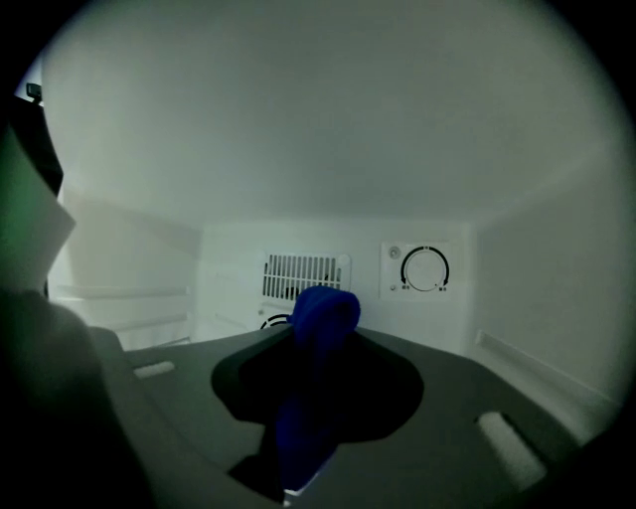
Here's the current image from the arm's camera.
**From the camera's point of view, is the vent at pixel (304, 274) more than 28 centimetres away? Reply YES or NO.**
NO

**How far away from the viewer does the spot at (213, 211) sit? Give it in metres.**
About 0.139 metres.

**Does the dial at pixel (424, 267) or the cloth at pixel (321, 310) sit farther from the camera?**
The dial is further.

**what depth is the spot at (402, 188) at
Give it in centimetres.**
About 8.7 centimetres from the camera.

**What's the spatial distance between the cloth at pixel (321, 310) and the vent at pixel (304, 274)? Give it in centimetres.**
Around 6.9 centimetres.

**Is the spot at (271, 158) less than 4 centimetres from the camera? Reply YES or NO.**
NO

